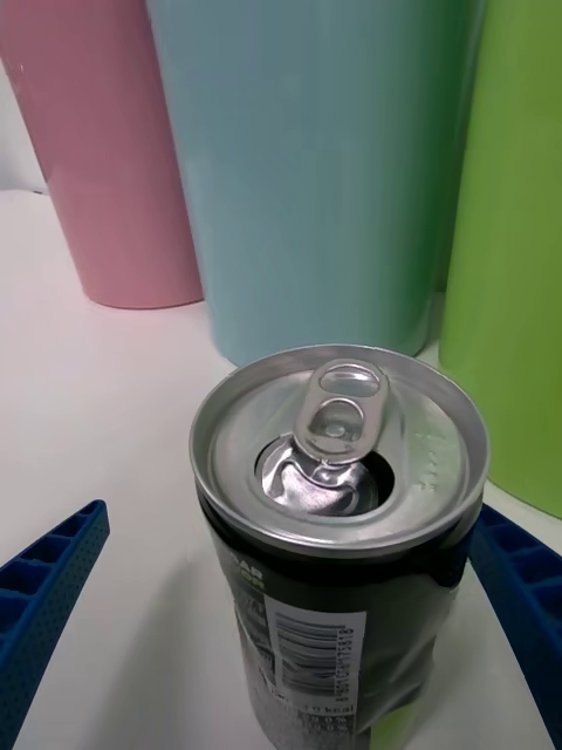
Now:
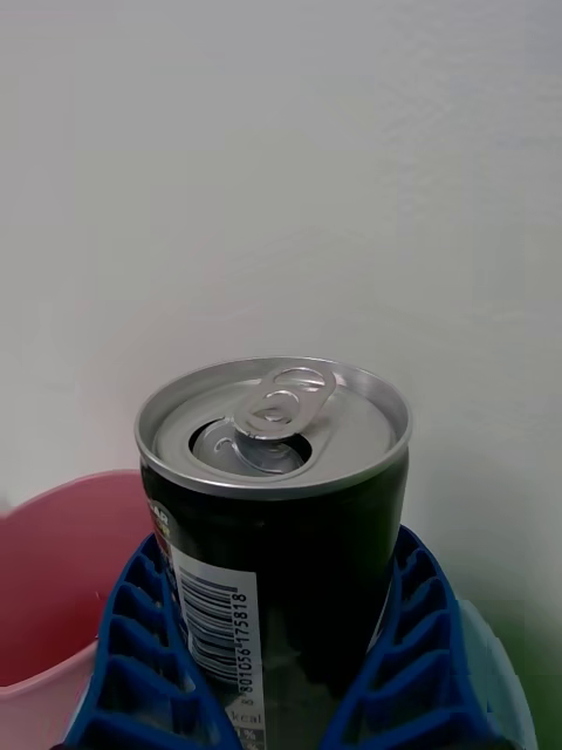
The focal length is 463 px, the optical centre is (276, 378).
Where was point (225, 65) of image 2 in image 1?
out of view
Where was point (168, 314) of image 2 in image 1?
out of view
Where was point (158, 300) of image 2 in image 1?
out of view
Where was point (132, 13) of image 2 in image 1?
out of view
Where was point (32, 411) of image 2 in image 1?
out of view
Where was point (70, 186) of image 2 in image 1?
out of view
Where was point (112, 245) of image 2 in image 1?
out of view
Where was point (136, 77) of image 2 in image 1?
out of view
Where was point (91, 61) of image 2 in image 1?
out of view
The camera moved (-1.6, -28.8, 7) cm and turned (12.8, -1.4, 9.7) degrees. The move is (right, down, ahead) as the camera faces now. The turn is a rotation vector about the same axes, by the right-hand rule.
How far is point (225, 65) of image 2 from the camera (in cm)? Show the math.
In image 1: out of view, so can't triangulate
Depth ≈ 17.3 cm
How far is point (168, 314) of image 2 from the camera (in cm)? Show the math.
In image 1: out of view, so can't triangulate
Depth ≈ 26.1 cm
